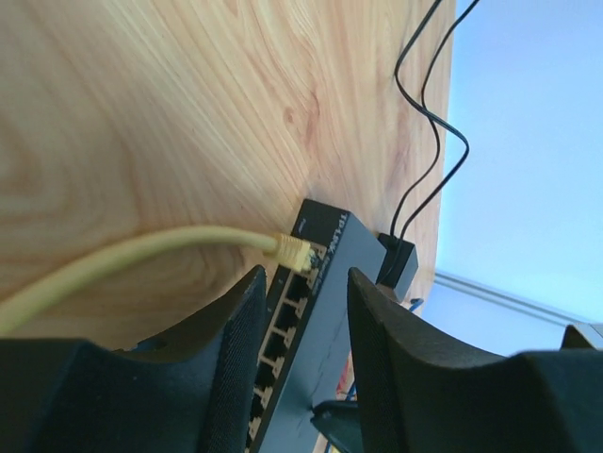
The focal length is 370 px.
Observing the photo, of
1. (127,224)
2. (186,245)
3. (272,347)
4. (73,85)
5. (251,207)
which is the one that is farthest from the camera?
(272,347)

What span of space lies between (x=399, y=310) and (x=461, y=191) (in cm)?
53.9

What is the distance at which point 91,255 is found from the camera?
3.59 inches

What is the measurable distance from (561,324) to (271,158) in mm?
949

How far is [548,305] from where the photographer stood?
831 mm

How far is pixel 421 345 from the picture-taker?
0.076 meters

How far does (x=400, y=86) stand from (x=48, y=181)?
0.711 ft

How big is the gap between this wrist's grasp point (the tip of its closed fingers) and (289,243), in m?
0.017

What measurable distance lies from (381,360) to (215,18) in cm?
10.0

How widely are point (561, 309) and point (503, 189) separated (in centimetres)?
46.3

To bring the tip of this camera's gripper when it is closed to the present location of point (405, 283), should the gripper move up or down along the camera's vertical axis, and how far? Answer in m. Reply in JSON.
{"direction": "down", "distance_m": 0.030}

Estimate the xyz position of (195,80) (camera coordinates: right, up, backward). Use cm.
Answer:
(-3.2, 4.2, -10.4)

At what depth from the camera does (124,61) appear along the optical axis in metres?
0.085

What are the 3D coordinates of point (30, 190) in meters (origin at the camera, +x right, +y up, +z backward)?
(-0.058, 0.008, -0.075)

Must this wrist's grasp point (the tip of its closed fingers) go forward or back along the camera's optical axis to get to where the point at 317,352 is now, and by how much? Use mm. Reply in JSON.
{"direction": "forward", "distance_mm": 43}

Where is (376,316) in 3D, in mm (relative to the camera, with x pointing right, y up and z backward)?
(18, -23, -95)

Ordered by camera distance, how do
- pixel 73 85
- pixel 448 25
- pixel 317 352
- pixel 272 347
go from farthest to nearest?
1. pixel 448 25
2. pixel 317 352
3. pixel 272 347
4. pixel 73 85

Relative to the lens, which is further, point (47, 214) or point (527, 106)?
point (527, 106)

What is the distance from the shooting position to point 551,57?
342 millimetres

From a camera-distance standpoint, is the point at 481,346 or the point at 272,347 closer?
the point at 272,347

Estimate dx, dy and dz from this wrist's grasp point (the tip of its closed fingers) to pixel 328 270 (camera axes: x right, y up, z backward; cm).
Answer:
(1.1, 0.1, -2.1)

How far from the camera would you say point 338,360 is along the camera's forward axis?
0.230m

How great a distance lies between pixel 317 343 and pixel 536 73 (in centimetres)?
35.4

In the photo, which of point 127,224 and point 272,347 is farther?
point 272,347

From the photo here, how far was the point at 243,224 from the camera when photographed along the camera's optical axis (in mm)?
145

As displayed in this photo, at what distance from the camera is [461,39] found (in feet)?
1.196

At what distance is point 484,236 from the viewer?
2.227 feet
